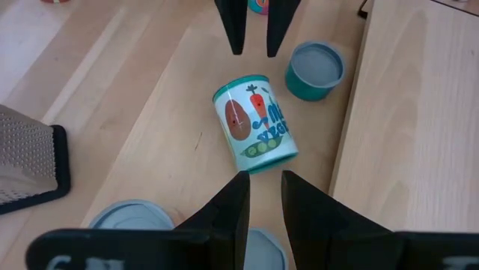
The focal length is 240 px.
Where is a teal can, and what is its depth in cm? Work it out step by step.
Position in the image: (315, 71)
Opposite edges: (301, 98), (328, 44)
Apparent span = sqrt((328 - 301)^2 + (98 - 44)^2) = 60 px
Physical span: about 7.3 cm
Depth = focal length * physical span / apparent span = 240 * 7.3 / 60 = 29.2 cm
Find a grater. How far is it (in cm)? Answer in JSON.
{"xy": [34, 154], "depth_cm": 21.2}
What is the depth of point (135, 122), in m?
0.272
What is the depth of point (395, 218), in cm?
21.7
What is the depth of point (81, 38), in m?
0.298
